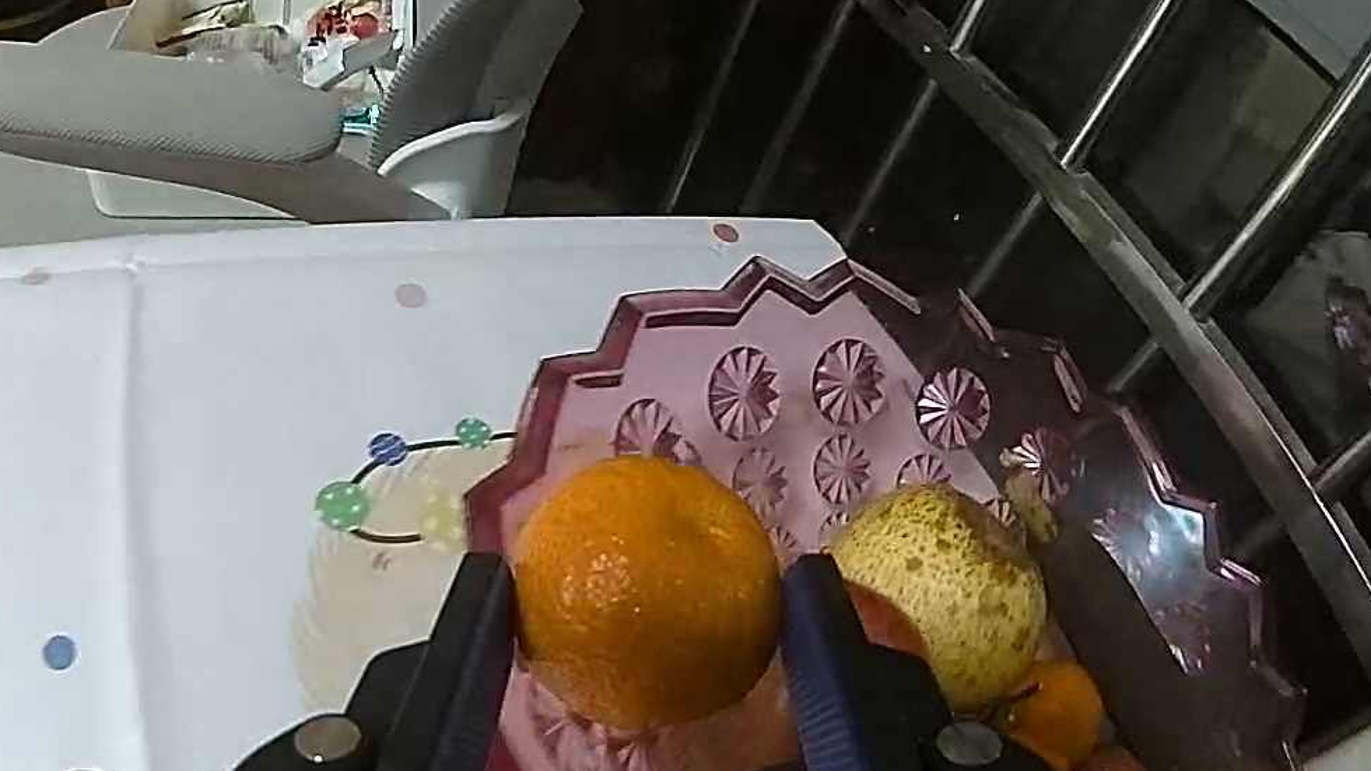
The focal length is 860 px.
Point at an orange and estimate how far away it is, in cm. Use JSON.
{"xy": [644, 573], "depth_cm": 10.9}
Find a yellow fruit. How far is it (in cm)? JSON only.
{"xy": [924, 547], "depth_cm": 22.9}
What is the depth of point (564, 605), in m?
0.110
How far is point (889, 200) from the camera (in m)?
0.585
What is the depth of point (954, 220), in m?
0.530
